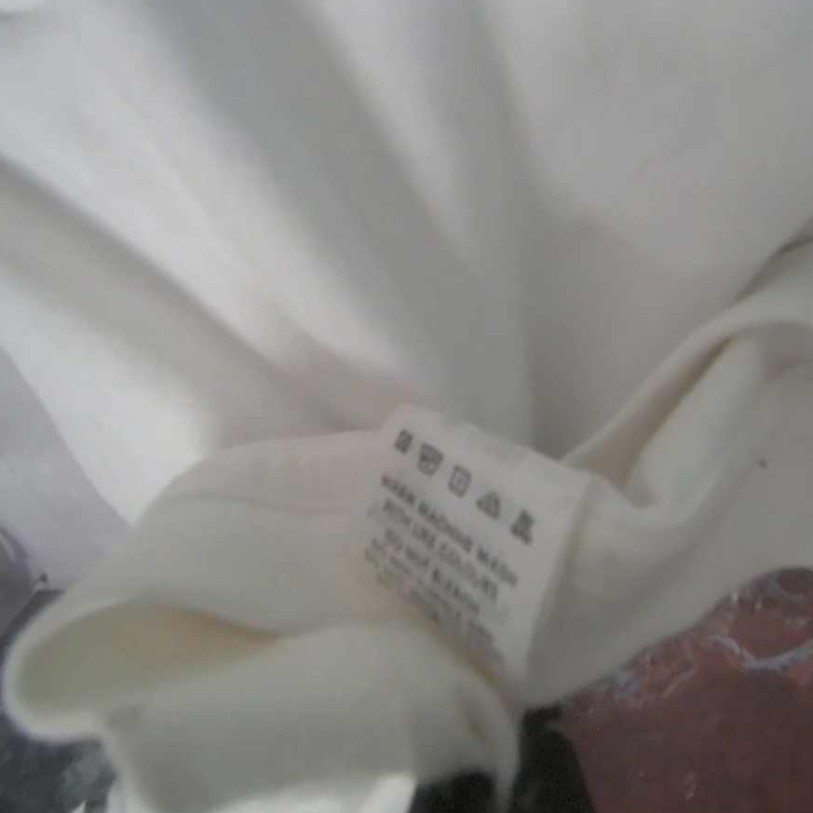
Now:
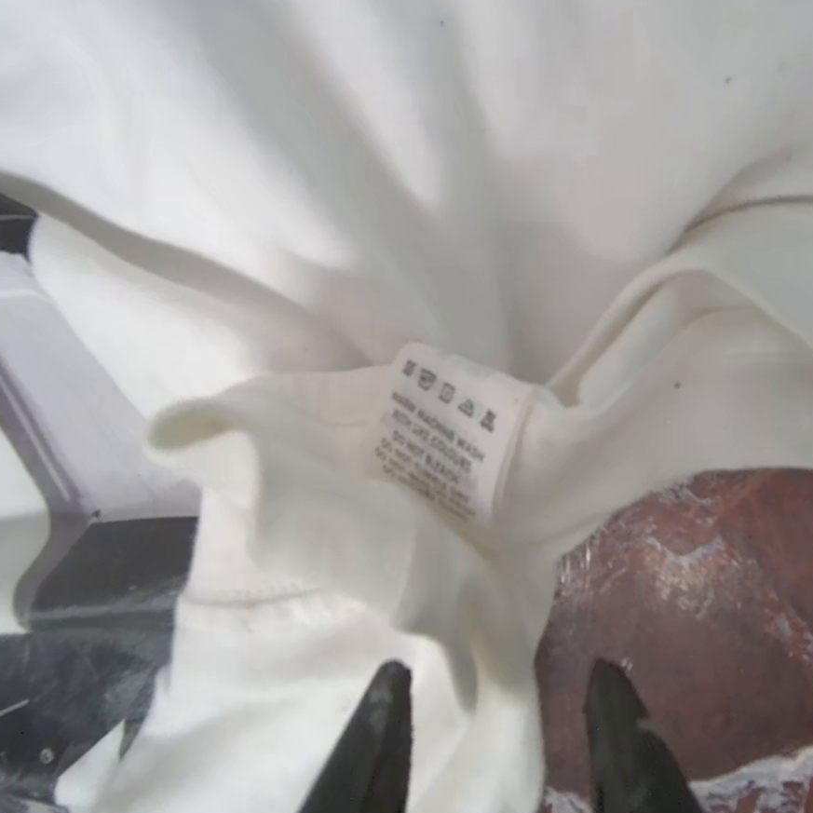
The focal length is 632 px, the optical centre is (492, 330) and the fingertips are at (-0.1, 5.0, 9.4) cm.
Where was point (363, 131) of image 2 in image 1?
[359, 106]
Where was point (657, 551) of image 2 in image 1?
[733, 653]
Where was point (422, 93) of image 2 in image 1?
[432, 64]
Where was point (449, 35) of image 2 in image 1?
out of view
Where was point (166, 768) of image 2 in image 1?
out of view
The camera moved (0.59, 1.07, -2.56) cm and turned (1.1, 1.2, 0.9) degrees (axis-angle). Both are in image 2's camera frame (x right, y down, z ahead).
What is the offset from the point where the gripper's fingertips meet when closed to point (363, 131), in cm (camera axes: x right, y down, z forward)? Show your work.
In image 1: (359, 106)
Lens distortion: small, but non-square pixels can throw off triangulation
Estimated depth ≈ 12.5 cm
Right of the camera ≈ -2.5 cm
Down from the camera ≈ -3.7 cm
Offset = (right, down, depth) - fingertips = (-2.5, -3.7, 12.5) - (-0.1, 5.0, 9.4) = (-2.4, -8.7, 3.1) cm
Would closing now pinch that exact spot? no
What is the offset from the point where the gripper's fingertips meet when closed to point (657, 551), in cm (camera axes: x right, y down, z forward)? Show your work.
In image 1: (733, 653)
Lens distortion: small
Without the rotation = (733, 653) rotated by (-1.1, -1.2, -0.9) degrees = (725, 662)
Parallax in y = 662 - 551 = 111 px
Pixels from centre = 662 - 330 = 332 px
Depth = (focal length · move down - pixels from centre · move ahead) / parallax = (632 · 1.07 - 332 · (-2.56)) / 111 = (676.24 - (-849.92)) / 111 = 1526.16 / 111 = 13.7 cm
Right of the camera ≈ 3.6 cm
Down from the camera ≈ 4.5 cm
Offset = (right, down, depth) - fingertips = (3.6, 4.5, 13.7) - (-0.1, 5.0, 9.4) = (3.7, -0.5, 4.3) cm
Would closing now pinch that exact spot? no
